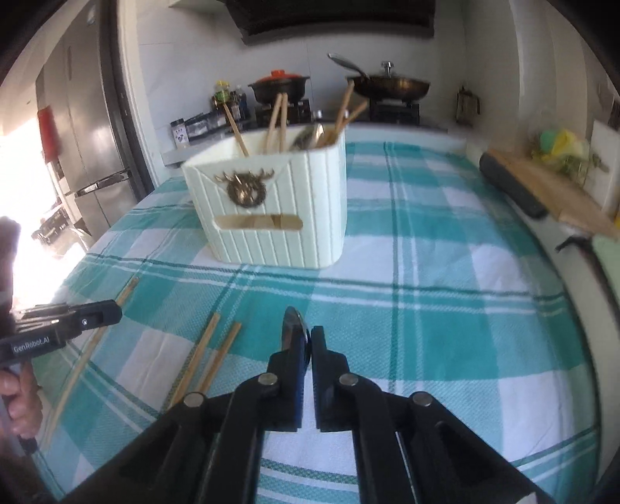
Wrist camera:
less depth (the spot at pixel (291, 106) vs the spot at pixel (429, 203)):
the spot at pixel (429, 203)
the spot at pixel (304, 131) z distance from camera:
25.9 centimeters
distance camera to the spot at pixel (164, 332):
20.7 centimeters
the spot at pixel (434, 248) depth from viewpoint:
25.5 centimeters
